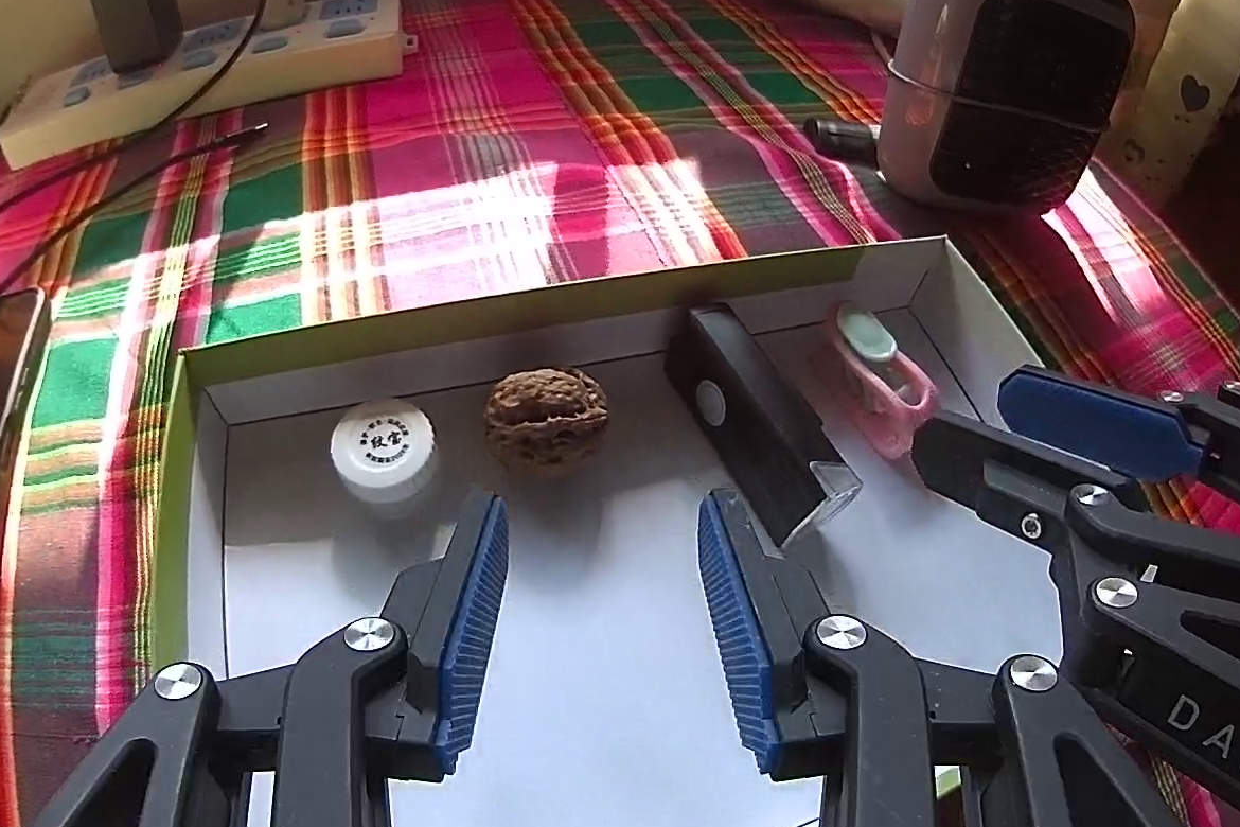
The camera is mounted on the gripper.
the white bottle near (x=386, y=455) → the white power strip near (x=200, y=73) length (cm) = 26
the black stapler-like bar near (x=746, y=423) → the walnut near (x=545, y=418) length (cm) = 5
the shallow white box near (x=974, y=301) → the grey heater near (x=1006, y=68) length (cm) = 11
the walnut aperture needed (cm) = 3
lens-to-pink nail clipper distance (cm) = 18
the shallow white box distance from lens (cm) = 19
